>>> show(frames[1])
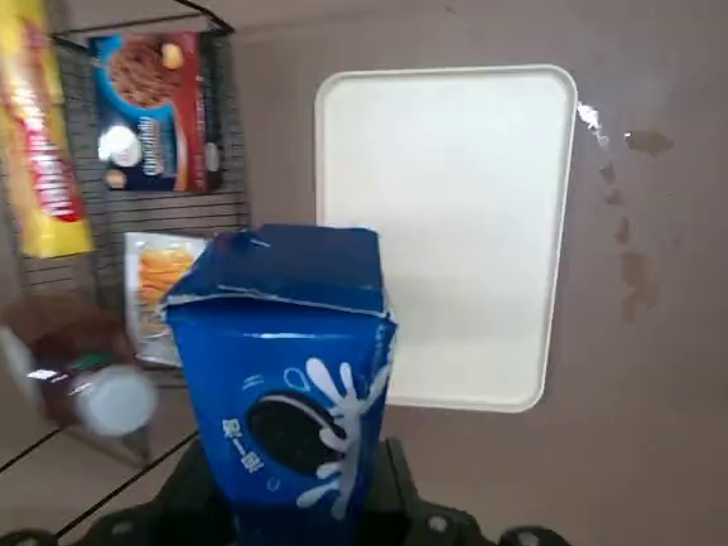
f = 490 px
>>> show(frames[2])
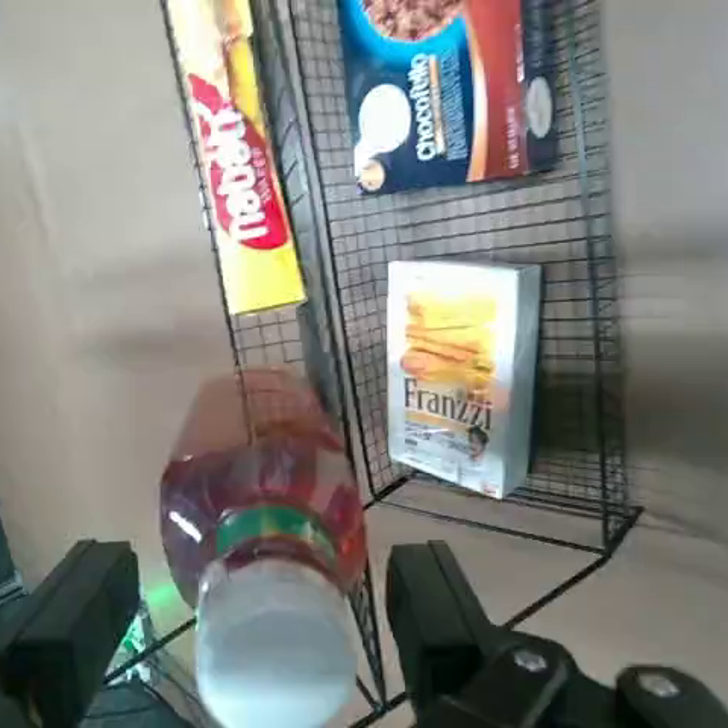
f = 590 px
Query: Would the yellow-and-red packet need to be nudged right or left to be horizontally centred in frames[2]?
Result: Right
